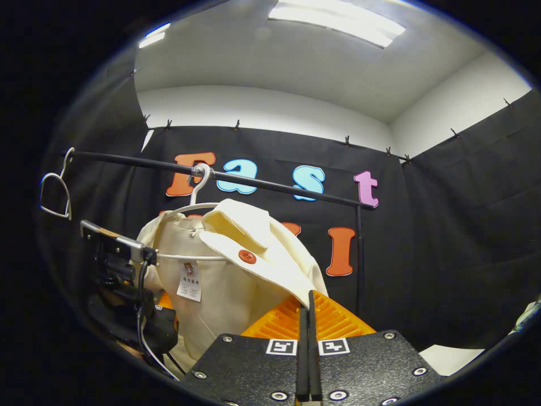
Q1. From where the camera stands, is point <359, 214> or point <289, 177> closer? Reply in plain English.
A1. Between point <359, 214> and point <289, 177>, the one closer to the camera is point <359, 214>.

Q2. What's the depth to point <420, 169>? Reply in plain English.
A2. From the viewpoint of this photo, point <420, 169> is 108.5 cm away.

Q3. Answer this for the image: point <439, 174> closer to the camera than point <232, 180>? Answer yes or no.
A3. no

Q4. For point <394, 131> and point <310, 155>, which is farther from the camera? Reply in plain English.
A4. In this photo, of point <394, 131> and point <310, 155>, the more distant one is point <394, 131>.

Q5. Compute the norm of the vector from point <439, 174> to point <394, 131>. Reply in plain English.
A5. A string stretched from point <439, 174> to point <394, 131> would measure 140.4 cm.

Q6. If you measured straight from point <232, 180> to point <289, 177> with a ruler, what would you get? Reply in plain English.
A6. The straight-line distance between point <232, 180> and point <289, 177> is 73.3 cm.

